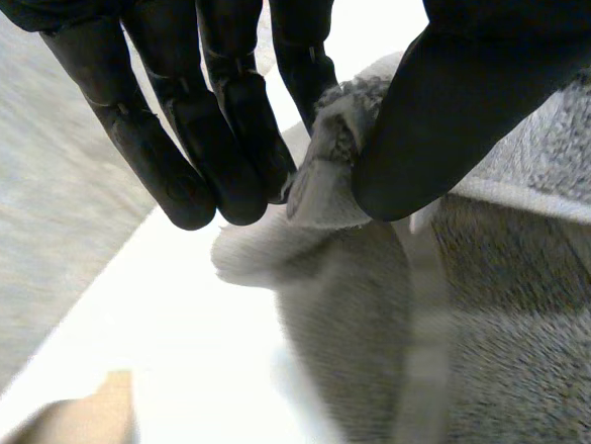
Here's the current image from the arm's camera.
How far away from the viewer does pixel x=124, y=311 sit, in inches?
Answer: Approx. 14.1 in
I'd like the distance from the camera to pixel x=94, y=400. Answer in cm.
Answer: Approx. 26.4 cm
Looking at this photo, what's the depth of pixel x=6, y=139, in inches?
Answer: Approx. 17.6 in
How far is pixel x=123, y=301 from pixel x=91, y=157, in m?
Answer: Approx. 0.234 m
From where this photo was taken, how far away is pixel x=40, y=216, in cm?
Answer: Approx. 47.4 cm
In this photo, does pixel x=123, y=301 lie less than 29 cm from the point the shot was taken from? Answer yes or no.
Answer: No
